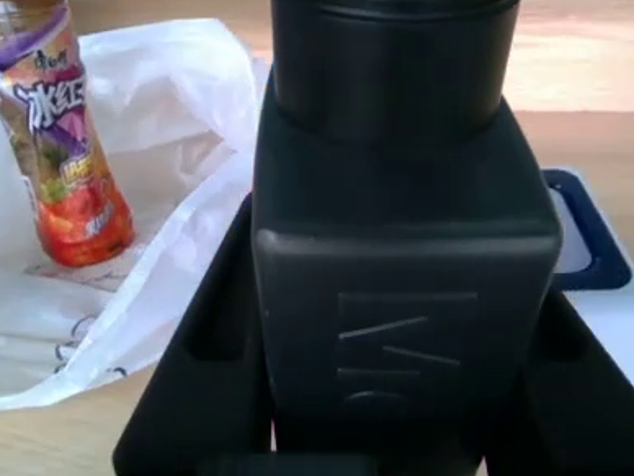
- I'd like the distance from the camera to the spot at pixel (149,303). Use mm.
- Close to 262 millimeters.
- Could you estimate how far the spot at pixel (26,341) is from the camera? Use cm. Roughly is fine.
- Estimated at 30 centimeters.
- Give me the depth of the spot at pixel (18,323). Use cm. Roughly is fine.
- Around 31 centimeters.
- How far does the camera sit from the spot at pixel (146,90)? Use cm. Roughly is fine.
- Depth: 44 centimeters.
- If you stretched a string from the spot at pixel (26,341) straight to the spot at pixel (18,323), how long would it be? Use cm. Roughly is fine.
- Roughly 2 centimeters in a straight line.
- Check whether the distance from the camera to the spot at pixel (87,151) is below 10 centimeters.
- no
